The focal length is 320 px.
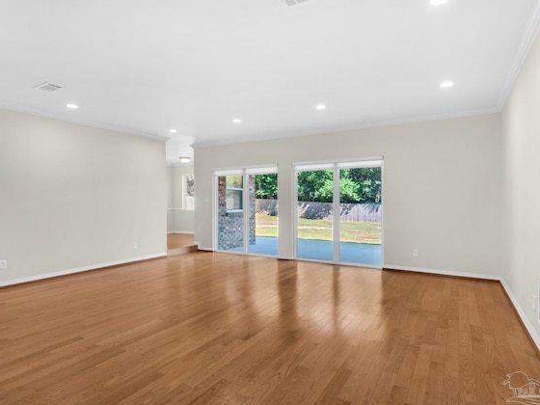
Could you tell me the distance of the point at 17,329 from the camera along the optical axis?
3085 millimetres

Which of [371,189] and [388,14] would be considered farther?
[371,189]

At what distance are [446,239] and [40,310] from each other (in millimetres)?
6022

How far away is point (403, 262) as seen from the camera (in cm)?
582

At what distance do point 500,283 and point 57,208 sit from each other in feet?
23.5

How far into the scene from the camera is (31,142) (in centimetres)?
487

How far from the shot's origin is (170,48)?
3.02 metres

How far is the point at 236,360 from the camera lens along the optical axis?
2.52m

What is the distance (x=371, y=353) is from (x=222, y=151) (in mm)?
6037

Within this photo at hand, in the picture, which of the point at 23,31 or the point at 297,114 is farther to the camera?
the point at 297,114

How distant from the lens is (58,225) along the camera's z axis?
205 inches

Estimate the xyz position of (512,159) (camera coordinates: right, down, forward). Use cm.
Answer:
(300, -53, 407)

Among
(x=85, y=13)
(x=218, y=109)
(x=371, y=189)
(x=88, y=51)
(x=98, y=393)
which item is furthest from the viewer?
(x=371, y=189)

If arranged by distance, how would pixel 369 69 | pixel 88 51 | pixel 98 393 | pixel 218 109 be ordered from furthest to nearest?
pixel 218 109 > pixel 369 69 > pixel 88 51 > pixel 98 393

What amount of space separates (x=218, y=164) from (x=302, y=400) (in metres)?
6.38

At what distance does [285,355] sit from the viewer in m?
2.61

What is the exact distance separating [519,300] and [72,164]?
6.71 meters

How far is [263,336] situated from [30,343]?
211 centimetres

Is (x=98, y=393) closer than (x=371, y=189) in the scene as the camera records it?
Yes

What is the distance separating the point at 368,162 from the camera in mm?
6207

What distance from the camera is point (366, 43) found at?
119 inches

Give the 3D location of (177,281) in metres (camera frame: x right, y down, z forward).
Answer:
(-1.50, 1.27, 5.08)

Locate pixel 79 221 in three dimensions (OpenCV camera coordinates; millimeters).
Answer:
(-3404, 335, 5520)
